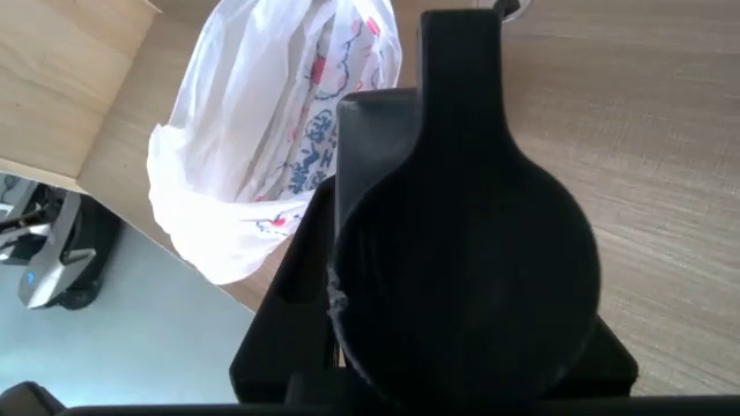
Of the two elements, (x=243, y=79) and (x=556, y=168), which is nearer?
(x=556, y=168)

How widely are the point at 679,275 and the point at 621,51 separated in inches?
7.40

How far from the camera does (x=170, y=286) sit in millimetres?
1540

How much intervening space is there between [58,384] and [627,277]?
224.0 cm

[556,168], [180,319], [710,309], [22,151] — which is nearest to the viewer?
[710,309]

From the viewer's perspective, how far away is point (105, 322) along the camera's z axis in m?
1.64

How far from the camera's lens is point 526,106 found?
1.113 feet

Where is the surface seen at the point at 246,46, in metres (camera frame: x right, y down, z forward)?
(-0.141, -0.186, 0.437)

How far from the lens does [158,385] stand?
1.43 m

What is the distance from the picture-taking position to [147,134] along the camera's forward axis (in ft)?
1.92

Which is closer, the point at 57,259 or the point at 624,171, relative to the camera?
the point at 624,171

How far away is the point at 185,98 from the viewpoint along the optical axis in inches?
17.09

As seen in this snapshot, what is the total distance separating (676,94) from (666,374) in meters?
0.21

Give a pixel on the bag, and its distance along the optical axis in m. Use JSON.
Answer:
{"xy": [266, 150], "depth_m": 0.453}

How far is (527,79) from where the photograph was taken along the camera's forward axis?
34.6cm

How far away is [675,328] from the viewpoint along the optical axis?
0.26 m

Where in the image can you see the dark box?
(377, 130)

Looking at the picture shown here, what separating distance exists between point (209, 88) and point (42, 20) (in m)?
0.34

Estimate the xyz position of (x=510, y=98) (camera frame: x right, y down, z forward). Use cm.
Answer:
(13.1, -10.0, 34.8)
